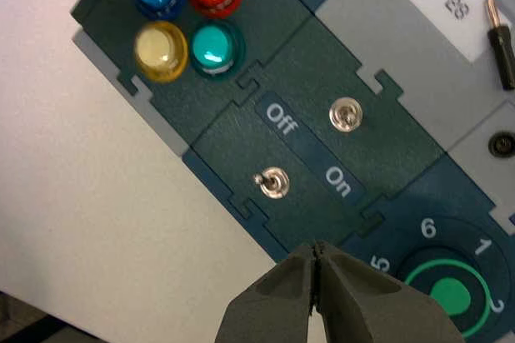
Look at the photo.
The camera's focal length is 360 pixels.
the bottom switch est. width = 17 mm.
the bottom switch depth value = 201 mm.
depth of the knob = 170 mm.
